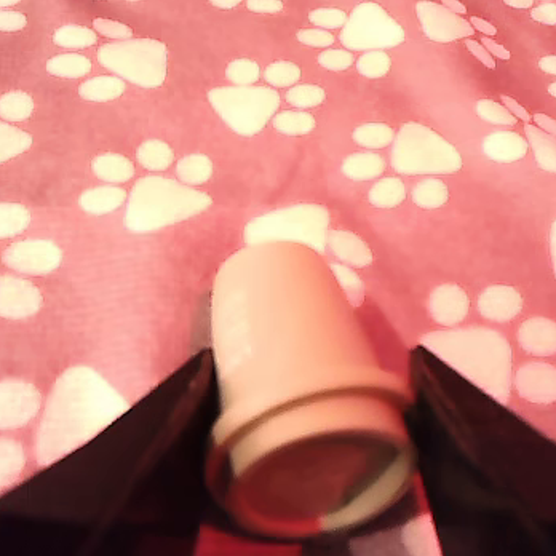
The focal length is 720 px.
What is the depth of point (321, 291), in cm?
13.0
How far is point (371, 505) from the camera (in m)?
0.114
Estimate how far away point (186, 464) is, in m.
0.103
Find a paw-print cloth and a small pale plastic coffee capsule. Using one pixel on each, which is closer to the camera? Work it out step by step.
Paw-print cloth: pixel (61, 83), depth: about 18.9 cm
Small pale plastic coffee capsule: pixel (310, 452), depth: about 10.5 cm
Compare the depths: 10.5 < 18.9
Closer to the camera: small pale plastic coffee capsule
